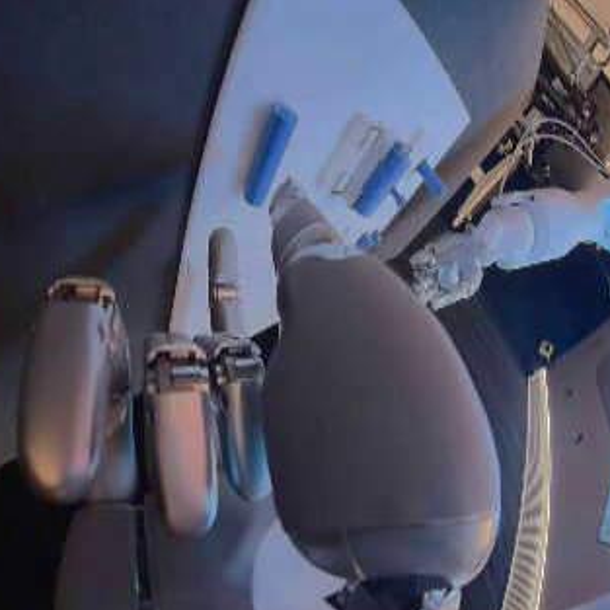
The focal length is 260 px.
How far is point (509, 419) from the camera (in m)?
1.574
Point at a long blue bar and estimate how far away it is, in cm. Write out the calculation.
Position in the image: (269, 154)
Edges: (252, 202), (287, 105)
Size in the image = sqrt((287 - 252)**2 + (202 - 105)**2) = 103 px
Physical size ~ 4.9 cm
Distance = focal length * physical size / size in the image = 260 * 4.9 / 103 = 12.4 cm
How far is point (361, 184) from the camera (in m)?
0.214
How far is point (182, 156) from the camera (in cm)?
11.8
